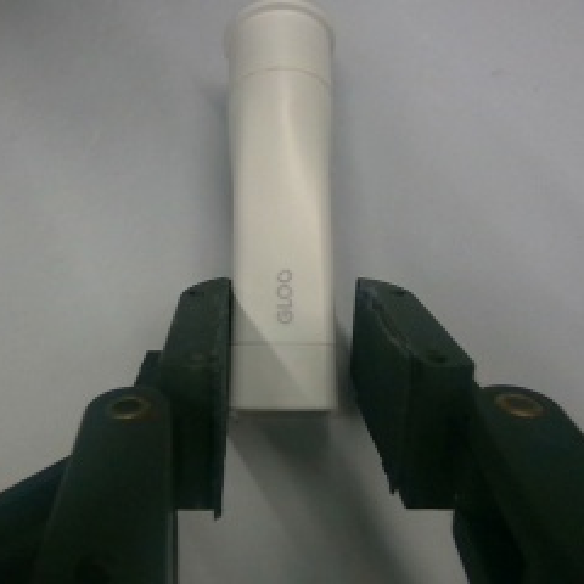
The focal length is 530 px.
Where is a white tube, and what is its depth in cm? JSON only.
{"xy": [278, 35], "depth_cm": 11.4}
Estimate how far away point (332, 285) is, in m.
0.089
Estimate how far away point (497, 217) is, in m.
0.124
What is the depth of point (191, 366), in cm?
7.0
